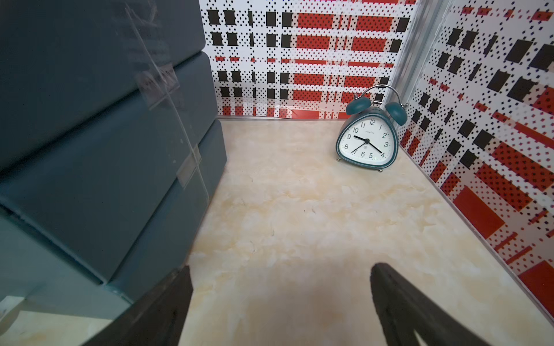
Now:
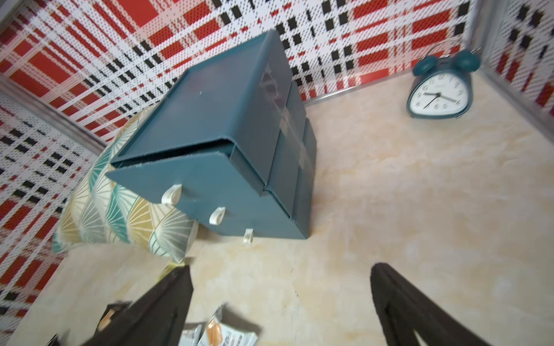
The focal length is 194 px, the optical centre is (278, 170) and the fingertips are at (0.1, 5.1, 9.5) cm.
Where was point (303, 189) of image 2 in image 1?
[173, 221]
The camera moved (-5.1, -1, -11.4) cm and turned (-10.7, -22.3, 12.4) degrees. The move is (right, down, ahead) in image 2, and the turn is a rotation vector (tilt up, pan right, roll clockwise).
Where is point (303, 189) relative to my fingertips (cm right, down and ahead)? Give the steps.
Same point in image 1: (173, 221)
Lens distortion: small
With the camera's turn undone = (173, 221) rotated by (10.7, 22.3, -12.4) degrees = (266, 191)
Shift in x = 266 - 303 = -37 px
Pixels from centre = 266 - 278 = -12 px
Depth = (focal length · move right - pixels from centre · move ahead) / shift = (194 · (-5.1) - (-12) · (-11.4)) / (-37) = (-989.4 - 136.8) / (-37) = -1126.2 / (-37) = 30.4 cm
Right of the camera ≈ 4.0 cm
Down from the camera ≈ 2.8 cm
From the fingertips = (right, down, depth) - fingertips = (4.0, 2.8, 30.4) - (0.1, 5.1, 9.5) = (3.9, -2.3, 20.9) cm
If I closed now, would that point be between the fingertips? no
